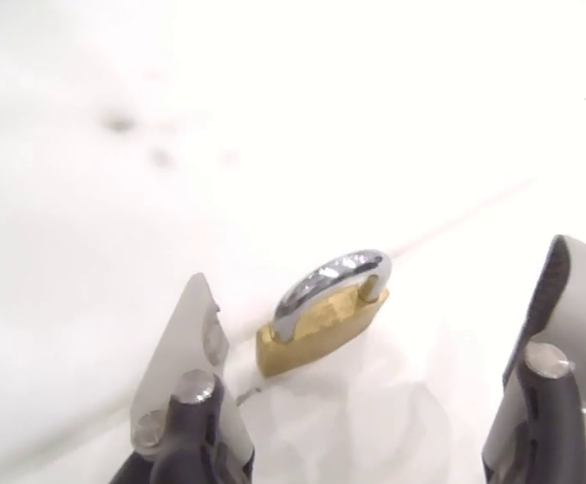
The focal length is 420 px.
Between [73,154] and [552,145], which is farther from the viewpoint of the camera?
[552,145]

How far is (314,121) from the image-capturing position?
224 mm

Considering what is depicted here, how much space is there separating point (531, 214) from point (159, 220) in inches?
7.23

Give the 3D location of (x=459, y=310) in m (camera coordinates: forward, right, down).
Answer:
(0.177, 0.073, 0.031)

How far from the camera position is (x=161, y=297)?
169 mm

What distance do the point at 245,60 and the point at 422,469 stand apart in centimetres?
21.9

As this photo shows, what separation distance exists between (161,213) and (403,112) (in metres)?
0.141

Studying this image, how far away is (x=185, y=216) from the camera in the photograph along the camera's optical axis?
18.7 cm

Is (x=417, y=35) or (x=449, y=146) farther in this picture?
(x=417, y=35)

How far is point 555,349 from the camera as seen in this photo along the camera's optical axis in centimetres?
7.3

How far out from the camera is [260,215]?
0.628ft

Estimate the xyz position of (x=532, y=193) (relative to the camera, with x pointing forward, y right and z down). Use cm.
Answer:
(21.6, 13.3, -2.8)

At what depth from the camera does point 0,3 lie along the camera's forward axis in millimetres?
240

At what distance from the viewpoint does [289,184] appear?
201mm

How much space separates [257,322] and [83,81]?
14.4 centimetres

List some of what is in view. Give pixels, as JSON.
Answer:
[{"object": "curved silver shackle", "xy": [334, 274]}]

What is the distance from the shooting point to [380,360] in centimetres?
16.3
